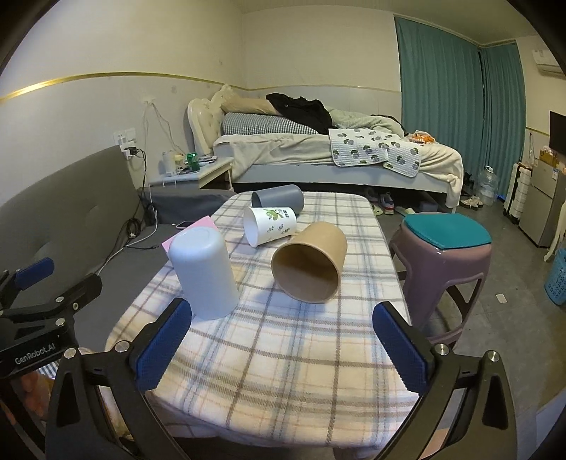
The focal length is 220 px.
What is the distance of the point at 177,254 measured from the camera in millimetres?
217

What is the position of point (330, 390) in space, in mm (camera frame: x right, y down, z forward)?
(46, 147, 169)

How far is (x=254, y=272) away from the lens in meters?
0.332

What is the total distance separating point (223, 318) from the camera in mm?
257

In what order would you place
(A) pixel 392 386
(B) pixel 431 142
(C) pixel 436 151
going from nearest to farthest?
(A) pixel 392 386 < (C) pixel 436 151 < (B) pixel 431 142

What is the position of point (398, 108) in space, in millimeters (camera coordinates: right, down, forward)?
(1550, -1738, 2247)

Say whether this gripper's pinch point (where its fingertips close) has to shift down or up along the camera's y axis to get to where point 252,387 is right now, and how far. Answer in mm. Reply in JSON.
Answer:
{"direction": "down", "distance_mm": 110}

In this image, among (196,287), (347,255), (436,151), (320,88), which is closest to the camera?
(196,287)

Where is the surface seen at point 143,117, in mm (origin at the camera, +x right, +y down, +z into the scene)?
(-834, -722, 964)

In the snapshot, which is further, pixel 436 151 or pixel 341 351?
pixel 436 151

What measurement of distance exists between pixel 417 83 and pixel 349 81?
100.2cm

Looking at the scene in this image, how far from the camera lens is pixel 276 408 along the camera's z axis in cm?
15.7

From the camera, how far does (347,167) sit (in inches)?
55.14

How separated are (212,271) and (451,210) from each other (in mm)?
1874

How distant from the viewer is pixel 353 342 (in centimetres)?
21.6

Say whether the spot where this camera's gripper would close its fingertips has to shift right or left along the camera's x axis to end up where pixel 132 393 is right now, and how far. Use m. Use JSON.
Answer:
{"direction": "left", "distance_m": 0.046}

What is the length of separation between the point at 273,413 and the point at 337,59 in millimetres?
3207

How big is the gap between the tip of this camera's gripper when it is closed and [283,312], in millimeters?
146

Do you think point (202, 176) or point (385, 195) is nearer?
point (202, 176)

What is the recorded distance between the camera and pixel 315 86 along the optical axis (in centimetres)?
232.5

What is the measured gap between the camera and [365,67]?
2.051 m

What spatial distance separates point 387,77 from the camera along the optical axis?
80.93 inches

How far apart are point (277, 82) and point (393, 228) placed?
93.04 inches

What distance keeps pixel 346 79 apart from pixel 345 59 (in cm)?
30.9

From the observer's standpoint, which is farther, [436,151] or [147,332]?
[436,151]

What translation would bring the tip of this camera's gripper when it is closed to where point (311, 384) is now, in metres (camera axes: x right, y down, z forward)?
(0.027, 0.106, 0.048)

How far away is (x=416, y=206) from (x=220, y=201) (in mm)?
1620
